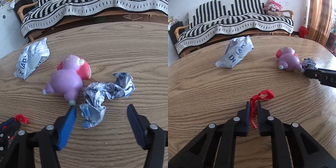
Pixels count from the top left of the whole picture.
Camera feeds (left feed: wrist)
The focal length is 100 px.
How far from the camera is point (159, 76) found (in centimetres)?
13.4

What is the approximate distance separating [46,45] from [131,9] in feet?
2.697

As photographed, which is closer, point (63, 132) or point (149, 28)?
point (63, 132)

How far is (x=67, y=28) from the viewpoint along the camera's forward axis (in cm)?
132.9

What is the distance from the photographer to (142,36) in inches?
7.81

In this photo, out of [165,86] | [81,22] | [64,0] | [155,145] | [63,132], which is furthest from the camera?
[81,22]

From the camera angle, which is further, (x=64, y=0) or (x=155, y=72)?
(x=64, y=0)

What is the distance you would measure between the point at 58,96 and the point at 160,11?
1036mm

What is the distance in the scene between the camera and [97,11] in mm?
708

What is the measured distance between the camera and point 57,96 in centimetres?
17.1

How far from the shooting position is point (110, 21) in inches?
45.86

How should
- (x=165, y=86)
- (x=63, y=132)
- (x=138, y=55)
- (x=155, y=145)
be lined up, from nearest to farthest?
(x=155, y=145), (x=63, y=132), (x=165, y=86), (x=138, y=55)

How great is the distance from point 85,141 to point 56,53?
21.1 centimetres

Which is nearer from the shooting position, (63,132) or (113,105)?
(63,132)

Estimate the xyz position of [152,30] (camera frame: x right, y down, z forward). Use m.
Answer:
(0.179, -0.147, 0.204)

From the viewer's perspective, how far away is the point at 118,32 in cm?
22.8

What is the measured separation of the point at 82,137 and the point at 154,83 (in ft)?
0.433

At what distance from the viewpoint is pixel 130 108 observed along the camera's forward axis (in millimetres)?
97

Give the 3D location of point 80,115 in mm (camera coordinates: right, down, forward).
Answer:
(-5, 45, 141)

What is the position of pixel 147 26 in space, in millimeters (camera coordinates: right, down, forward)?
(172, -165, 219)

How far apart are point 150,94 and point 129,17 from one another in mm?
1524

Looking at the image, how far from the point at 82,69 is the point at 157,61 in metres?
0.138

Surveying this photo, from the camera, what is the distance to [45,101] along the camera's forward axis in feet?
0.570
